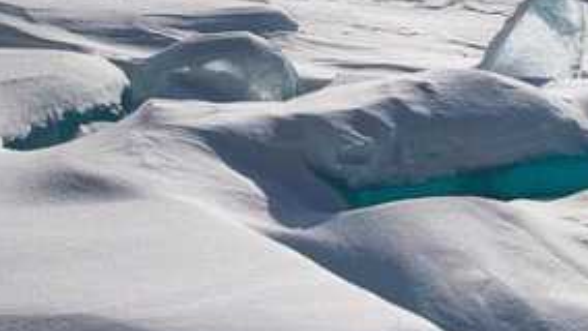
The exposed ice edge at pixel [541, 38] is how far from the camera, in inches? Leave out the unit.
195.5
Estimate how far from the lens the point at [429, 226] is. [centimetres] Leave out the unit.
343.0
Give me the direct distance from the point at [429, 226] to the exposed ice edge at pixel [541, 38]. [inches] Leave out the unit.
69.6
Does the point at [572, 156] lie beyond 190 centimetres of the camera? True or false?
True
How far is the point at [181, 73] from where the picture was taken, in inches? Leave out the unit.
172.5
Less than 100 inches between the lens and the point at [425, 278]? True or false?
False
